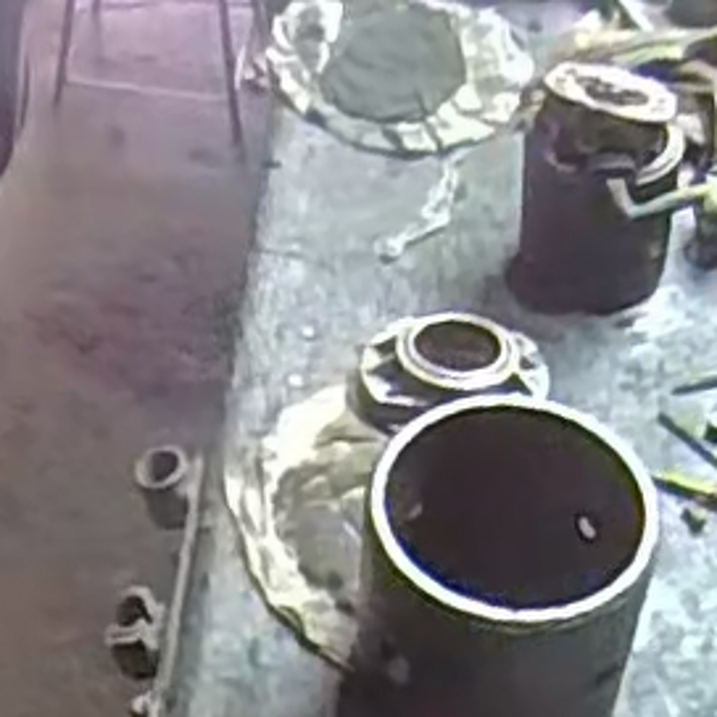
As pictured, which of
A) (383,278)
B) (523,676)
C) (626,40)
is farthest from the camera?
(626,40)

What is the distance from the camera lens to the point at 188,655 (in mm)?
651

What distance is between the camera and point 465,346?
0.757 meters

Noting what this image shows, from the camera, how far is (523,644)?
0.597 meters

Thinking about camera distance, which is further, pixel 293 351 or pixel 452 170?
pixel 452 170

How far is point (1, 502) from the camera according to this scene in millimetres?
1650

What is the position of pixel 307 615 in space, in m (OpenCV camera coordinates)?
(-0.022, 0.110, 0.665)

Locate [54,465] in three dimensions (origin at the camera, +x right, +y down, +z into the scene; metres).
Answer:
(-0.320, 0.113, 1.648)

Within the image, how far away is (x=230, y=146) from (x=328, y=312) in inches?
53.99

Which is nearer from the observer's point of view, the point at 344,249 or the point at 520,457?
the point at 520,457

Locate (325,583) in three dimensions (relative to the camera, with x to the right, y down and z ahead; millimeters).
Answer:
(-14, 98, 673)

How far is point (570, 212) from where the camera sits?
2.586ft

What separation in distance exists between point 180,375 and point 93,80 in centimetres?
52.8

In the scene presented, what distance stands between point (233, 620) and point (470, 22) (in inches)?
18.75

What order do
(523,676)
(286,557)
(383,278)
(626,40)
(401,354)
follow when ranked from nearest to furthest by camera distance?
(523,676) < (286,557) < (401,354) < (383,278) < (626,40)

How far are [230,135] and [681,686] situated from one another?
157.5 cm

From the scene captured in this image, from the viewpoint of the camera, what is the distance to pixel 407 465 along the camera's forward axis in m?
0.620

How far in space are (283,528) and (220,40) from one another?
5.332 feet

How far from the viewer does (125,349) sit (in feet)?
6.189

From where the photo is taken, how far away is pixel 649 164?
75.6 centimetres

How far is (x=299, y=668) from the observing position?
0.651 metres

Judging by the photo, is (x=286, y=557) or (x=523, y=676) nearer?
(x=523, y=676)

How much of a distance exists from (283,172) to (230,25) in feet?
4.645
